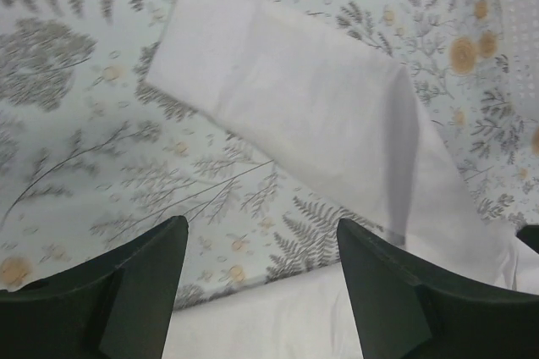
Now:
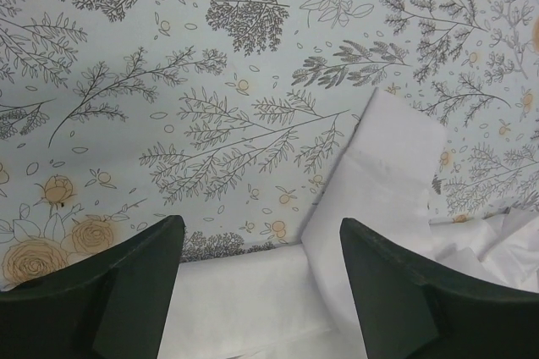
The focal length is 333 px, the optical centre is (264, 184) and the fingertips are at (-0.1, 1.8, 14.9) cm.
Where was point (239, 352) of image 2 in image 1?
out of view
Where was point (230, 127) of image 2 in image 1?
[174, 187]
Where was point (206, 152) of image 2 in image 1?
[153, 214]
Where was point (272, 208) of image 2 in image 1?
[226, 256]
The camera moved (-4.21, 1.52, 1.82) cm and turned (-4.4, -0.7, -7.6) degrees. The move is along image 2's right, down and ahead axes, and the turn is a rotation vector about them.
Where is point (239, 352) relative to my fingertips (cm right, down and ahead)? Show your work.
In image 1: out of view, so can't triangulate
Depth by eye ≈ 29.0 cm
Right of the camera ≈ -2.2 cm
Down from the camera ≈ 14.8 cm
Offset = (right, down, depth) - fingertips = (-2.2, 14.8, 29.0) - (-0.1, 1.8, 14.9) = (-2.1, 13.0, 14.1) cm
Between the fingers? no
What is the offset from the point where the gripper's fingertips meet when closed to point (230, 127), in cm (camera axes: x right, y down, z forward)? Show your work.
In image 1: (174, 187)
Lens distortion: small
Corrected for the turn = (174, 187) rotated by (4.4, 0.7, 7.6) degrees = (180, 150)
Parallax in x = 180 - 230 = -50 px
Pixels from centre = 180 - 264 = -84 px
Depth = (focal length * move right - pixels from centre * move ahead) / parallax = (333 * (-4.21) - (-84) * 1.82) / (-50) = (-1401.93 - (-152.88)) / (-50) = -1249.05 / (-50) = 25.0 cm
Right of the camera = (x - centre x) * depth / focal length = (230 - 264) * 25.0 / 333 = -2.6 cm
Down from the camera = (y - centre y) * depth / focal length = (127 - 184) * 25.0 / 333 = -4.3 cm
Offset = (right, down, depth) - fingertips = (-2.6, -4.3, 25.0) - (-0.1, 1.8, 14.9) = (-2.5, -6.1, 10.1) cm
Between the fingers? no
